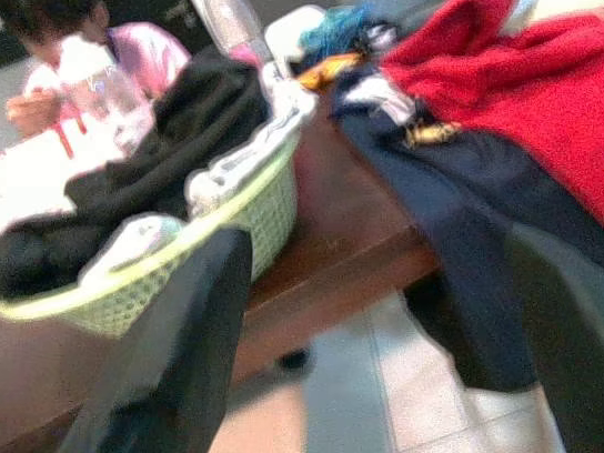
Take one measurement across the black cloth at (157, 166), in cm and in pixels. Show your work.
Real span ≈ 25.5 cm
Opposite edges: (17, 297), (257, 75)
Span in pixels = √((257 − 17)² + (297 − 75)²) = 327 px
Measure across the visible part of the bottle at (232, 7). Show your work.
Real span ≈ 7.8 cm
Opposite edges: (206, 20), (247, 0)
Span in pixels = √((247 − 206)² + (20 − 0)²) = 46 px
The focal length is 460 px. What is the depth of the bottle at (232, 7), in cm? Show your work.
Depth = focal length × real span / span in pixels = 460 × 7.8 / 46 = 78.0 cm
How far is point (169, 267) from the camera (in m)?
0.304
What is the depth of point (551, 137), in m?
0.357
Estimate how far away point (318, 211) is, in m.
0.460
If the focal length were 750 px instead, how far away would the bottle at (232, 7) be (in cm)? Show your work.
Depth = focal length × real span / span in pixels = 750 × 7.8 / 46 = 127.2 cm
